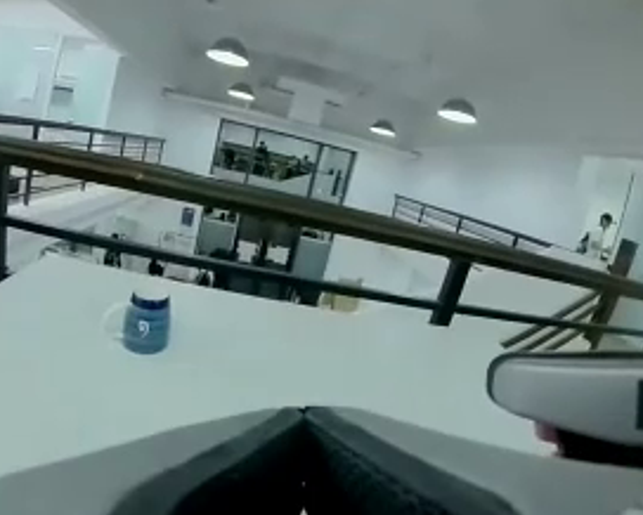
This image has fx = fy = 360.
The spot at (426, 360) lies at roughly 84.3 centimetres from the camera.
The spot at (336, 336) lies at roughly 83.2 centimetres from the camera.
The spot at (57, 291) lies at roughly 60.7 centimetres from the camera.
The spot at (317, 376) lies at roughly 64.6 centimetres from the camera.
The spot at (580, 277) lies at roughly 119.0 centimetres from the camera.
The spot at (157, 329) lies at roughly 53.4 centimetres from the camera.
